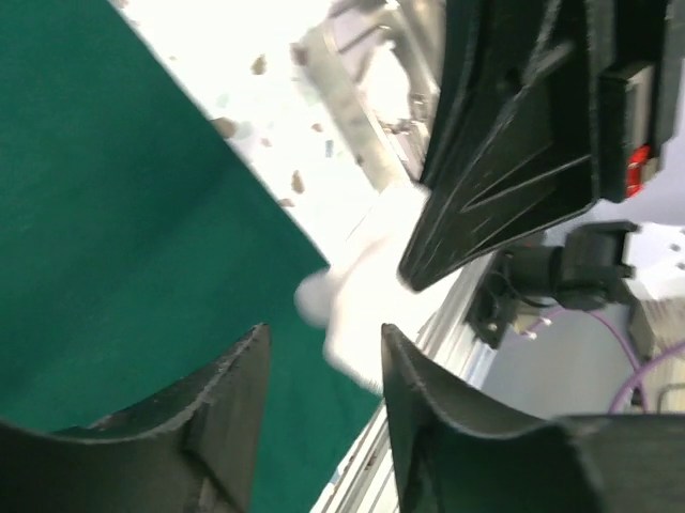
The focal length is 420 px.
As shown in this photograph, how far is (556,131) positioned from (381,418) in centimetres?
31.6

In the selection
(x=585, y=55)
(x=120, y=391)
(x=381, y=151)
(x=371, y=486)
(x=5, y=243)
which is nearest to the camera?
(x=585, y=55)

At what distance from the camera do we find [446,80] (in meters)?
0.15

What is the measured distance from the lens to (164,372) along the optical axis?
26.7cm

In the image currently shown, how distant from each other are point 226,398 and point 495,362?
481 millimetres

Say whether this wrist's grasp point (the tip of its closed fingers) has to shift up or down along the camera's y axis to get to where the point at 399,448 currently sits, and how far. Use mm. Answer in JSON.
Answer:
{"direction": "down", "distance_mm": 22}

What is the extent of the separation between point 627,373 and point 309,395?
2.485 ft

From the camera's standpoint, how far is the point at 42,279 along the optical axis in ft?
0.74

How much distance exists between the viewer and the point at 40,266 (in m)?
0.23

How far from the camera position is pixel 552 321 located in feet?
2.01

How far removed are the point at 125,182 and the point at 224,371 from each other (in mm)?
204

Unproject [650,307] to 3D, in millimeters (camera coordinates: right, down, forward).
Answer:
(649, 102, 890)

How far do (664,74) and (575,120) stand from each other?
0.085 feet

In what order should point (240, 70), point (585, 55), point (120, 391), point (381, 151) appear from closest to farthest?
point (585, 55), point (120, 391), point (240, 70), point (381, 151)

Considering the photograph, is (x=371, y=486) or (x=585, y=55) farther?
(x=371, y=486)

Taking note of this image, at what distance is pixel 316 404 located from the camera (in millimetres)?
341

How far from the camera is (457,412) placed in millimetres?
73

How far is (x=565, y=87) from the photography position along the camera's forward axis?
13.5 centimetres

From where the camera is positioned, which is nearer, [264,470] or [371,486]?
[264,470]

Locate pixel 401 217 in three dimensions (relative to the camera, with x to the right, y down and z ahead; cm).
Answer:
(2.0, -1.6, 15.7)

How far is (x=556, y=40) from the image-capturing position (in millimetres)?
124

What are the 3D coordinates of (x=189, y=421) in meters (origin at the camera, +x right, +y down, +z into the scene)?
(-0.027, 0.027, 0.069)

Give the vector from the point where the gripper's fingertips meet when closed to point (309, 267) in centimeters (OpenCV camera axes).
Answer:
(-2.4, -1.8, 19.2)

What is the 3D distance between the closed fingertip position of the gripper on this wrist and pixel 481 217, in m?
0.07

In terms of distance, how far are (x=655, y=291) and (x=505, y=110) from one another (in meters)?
0.36

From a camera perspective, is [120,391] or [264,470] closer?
[120,391]

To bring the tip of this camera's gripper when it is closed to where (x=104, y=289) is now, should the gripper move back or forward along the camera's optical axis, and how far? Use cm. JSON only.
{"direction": "forward", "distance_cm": 9.8}
